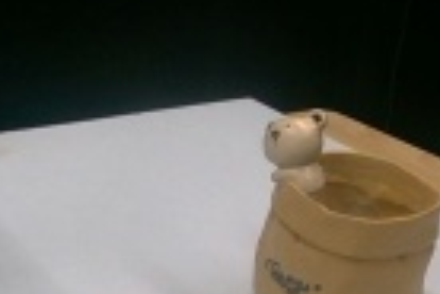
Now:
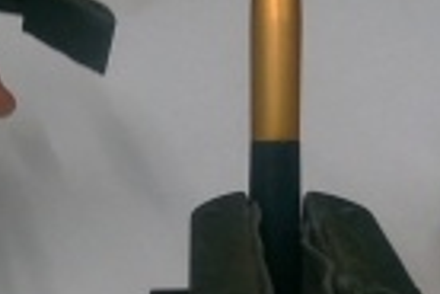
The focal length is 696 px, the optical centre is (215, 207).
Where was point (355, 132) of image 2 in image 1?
[180, 237]
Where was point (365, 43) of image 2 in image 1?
[191, 176]
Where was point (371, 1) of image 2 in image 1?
[198, 148]
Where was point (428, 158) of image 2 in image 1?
[241, 252]
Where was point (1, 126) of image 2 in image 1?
out of view
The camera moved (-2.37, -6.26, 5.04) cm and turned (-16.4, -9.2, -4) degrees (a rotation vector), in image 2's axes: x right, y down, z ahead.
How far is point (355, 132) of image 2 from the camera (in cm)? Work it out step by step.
Same point in image 1: (180, 237)
Lens distortion: small
With the camera's turn undone = (180, 237) rotated by (16.4, 9.2, 4) degrees = (299, 35)
Parallax in y = 35 − 132 = -97 px
Pixels from centre = 35 − 207 = -172 px
Depth = (focal length × move down − pixels from centre × move ahead) ÷ parallax = (696 × (-6.26) − (-172) × 5.04) ÷ (-97) = (-4356.96 − (-866.88)) ÷ (-97) = -3490.08 ÷ (-97) = 36.0 cm
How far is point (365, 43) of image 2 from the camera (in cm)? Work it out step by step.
Same point in image 1: (191, 176)
Lens distortion: small
With the camera's turn undone = (191, 176) rotated by (16.4, 9.2, 4) degrees = (315, -31)
Parallax in y = -31 − 43 = -74 px
Pixels from centre = -31 − 207 = -238 px
Depth = (focal length × move down − pixels from centre × move ahead) ÷ parallax = (696 × (-6.26) − (-238) × 5.04) ÷ (-74) = (-4356.96 − (-1199.52)) ÷ (-74) = -3157.44 ÷ (-74) = 42.7 cm
